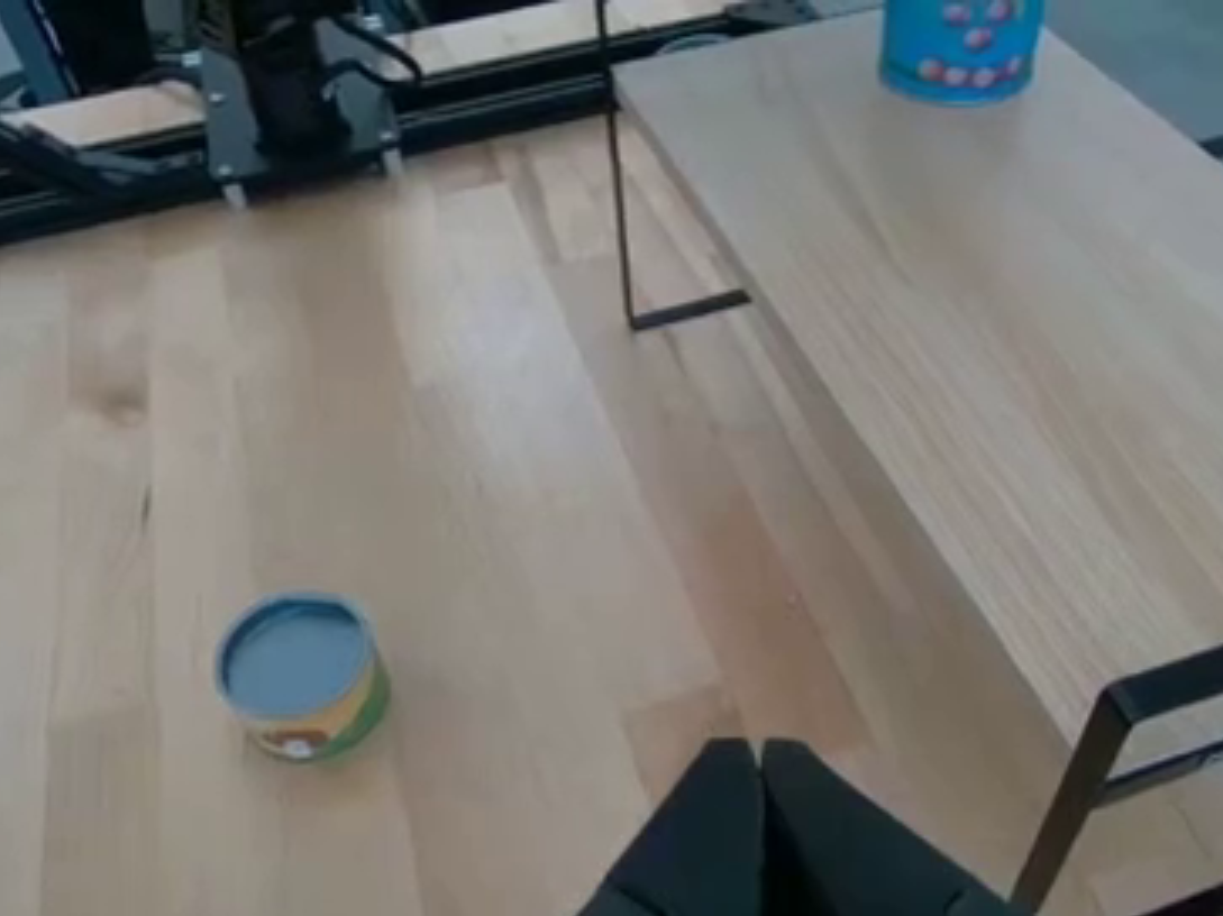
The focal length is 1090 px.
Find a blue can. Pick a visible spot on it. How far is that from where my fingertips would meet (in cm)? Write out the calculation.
Where the fingertips would meet: pixel (746, 785), depth ≈ 10.9 cm
Blue can: pixel (988, 55), depth ≈ 45.2 cm
Ahead = object depth − fingertip depth = 45.2 − 10.9 = 34.3 cm
Right of the fingertips ≈ 13.5 cm
Down from the fingertips ≈ -24.7 cm
Total distance = √(ahead² + right² + down²) = √(34.3² + 13.5² + (-24.7)²) = 44.4 cm
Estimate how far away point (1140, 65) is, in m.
2.627
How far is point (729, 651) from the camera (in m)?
0.474
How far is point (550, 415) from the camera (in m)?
0.578
